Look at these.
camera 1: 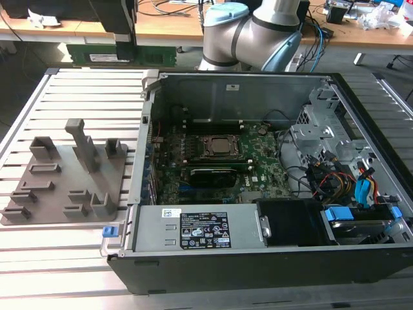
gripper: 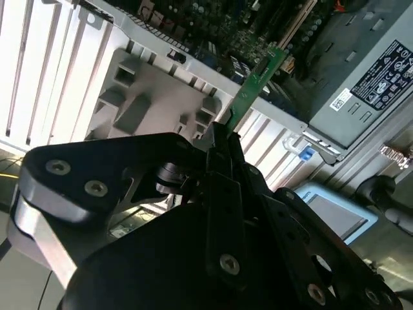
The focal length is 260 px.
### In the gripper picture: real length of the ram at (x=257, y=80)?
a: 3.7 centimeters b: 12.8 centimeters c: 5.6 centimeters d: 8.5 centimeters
c

